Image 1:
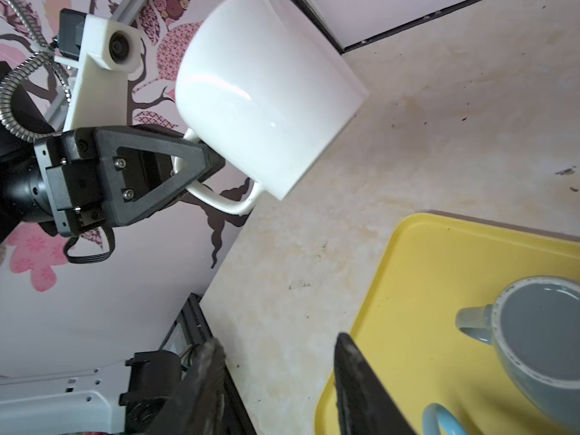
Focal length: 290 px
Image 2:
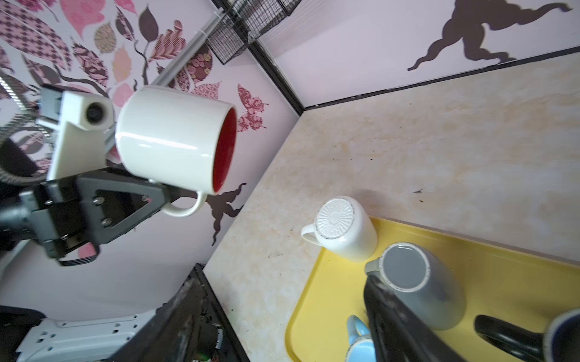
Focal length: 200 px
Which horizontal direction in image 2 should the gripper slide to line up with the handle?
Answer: right
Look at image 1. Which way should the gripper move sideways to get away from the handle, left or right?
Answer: left
